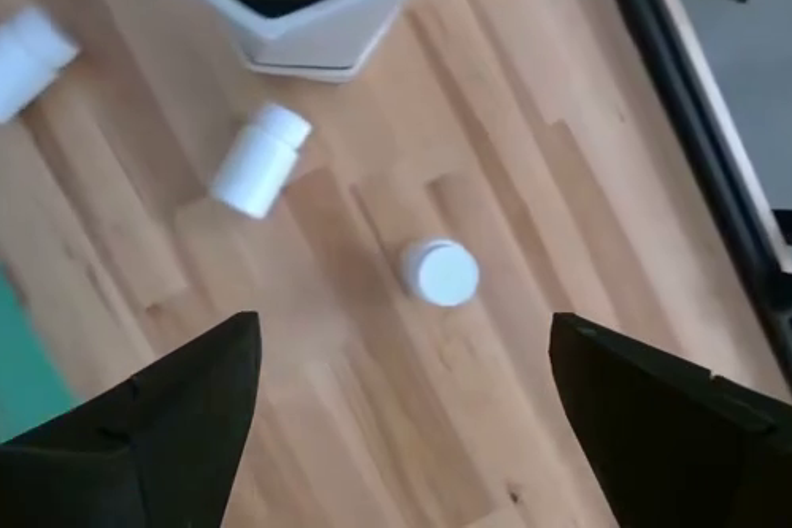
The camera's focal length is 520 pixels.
the bottle at <262, 157> lateral displacement from the fingertips: Left by 8 cm.
the bottle at <262, 157> along-axis offset from the gripper tips: 23 cm.
